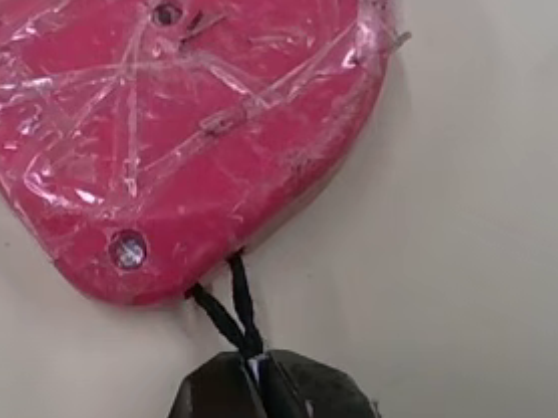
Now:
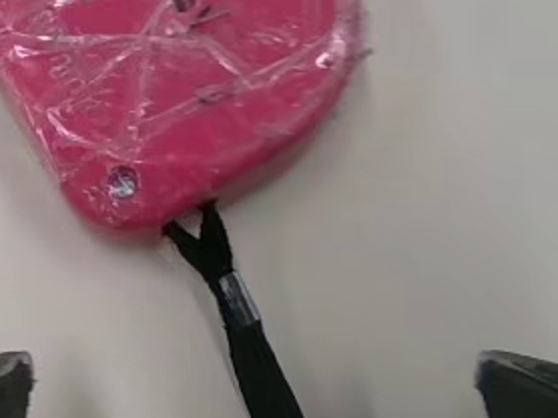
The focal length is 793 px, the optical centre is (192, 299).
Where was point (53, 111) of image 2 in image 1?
[30, 176]
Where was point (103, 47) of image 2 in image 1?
[78, 86]
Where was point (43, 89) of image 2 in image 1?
[14, 150]
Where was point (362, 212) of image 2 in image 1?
[416, 250]
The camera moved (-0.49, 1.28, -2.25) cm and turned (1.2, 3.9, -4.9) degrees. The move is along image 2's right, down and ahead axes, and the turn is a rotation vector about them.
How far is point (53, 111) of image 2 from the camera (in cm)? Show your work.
Match in image 1: (30, 176)
Lens distortion: small
Without the rotation = (30, 176) rotated by (-1.2, -3.9, 4.9) degrees = (-16, 175)
Shift in x = -16 - 53 = -69 px
Pixels from centre = -16 - 192 = -208 px
Depth = (focal length · move right - pixels from centre · move ahead) / shift = (793 · (-0.49) - (-208) · (-2.25)) / (-69) = (-388.57 - 468) / (-69) = -856.57 / (-69) = 12.4 cm
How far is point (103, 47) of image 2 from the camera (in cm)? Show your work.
Match in image 1: (78, 86)
Lens distortion: small
Without the rotation = (78, 86) rotated by (-1.2, -3.9, 4.9) degrees = (41, 90)
Shift in x = 41 - 103 = -62 px
Pixels from centre = 41 - 192 = -151 px
Depth = (focal length · move right - pixels from centre · move ahead) / shift = (793 · (-0.49) - (-151) · (-2.25)) / (-62) = (-388.57 - 339.75) / (-62) = -728.32 / (-62) = 11.7 cm
